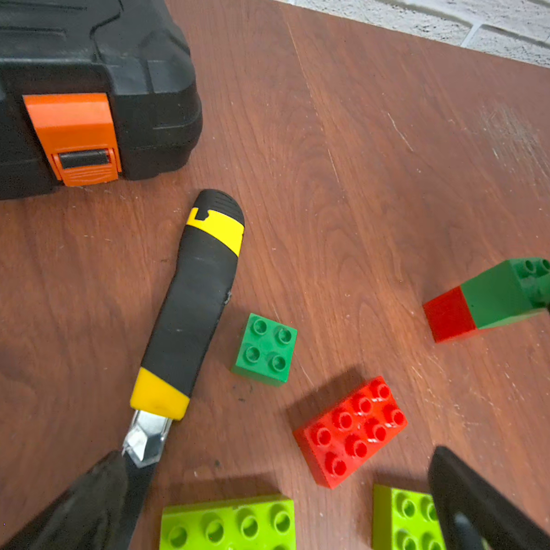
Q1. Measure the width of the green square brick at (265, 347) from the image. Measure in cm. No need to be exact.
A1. 3

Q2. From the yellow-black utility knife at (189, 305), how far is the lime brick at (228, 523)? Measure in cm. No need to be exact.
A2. 10

